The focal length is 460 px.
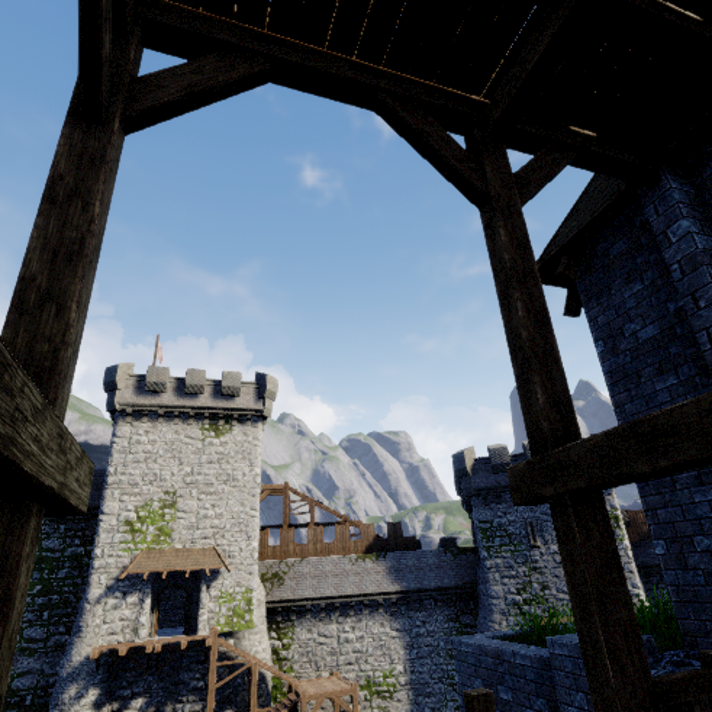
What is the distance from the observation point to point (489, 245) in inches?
189

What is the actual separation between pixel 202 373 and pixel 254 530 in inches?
460

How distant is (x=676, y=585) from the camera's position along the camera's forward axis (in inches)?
230

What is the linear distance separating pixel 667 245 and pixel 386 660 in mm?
33598

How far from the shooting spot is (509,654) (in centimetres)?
751

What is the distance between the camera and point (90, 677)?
25.7 m

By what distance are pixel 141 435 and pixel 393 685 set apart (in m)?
23.8

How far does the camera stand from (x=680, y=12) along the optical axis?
464 centimetres

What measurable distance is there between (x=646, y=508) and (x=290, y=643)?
31601mm

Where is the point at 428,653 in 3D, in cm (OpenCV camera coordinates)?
(500, 2043, 3146)

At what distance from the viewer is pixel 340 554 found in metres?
34.0

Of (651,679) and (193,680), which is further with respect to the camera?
(193,680)

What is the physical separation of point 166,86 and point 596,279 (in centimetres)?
668

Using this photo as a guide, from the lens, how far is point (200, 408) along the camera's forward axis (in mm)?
33587

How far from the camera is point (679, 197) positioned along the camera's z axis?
589 cm

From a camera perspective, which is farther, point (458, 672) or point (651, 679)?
point (458, 672)

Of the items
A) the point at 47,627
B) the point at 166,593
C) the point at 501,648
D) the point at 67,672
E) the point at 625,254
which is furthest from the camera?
the point at 166,593

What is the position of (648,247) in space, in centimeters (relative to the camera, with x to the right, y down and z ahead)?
(428, -158, 668)

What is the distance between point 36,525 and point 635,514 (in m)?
39.5

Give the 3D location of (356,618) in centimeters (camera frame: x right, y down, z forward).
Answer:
(3, 1833, 3214)

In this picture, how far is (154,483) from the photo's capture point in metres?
31.0

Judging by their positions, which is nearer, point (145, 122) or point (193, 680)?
point (145, 122)

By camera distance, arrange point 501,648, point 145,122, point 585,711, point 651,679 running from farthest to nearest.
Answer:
point 501,648 > point 585,711 > point 145,122 > point 651,679
